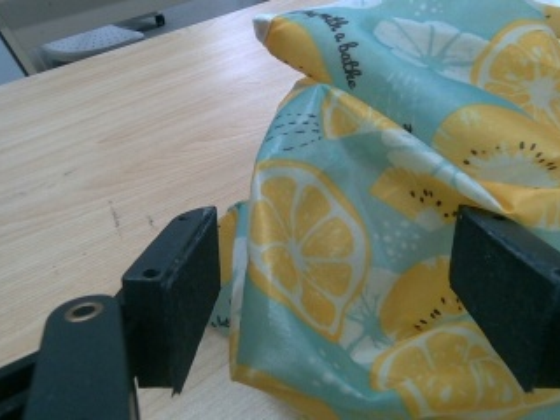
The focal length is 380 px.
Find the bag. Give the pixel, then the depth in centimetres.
[485, 149], 10.1 cm
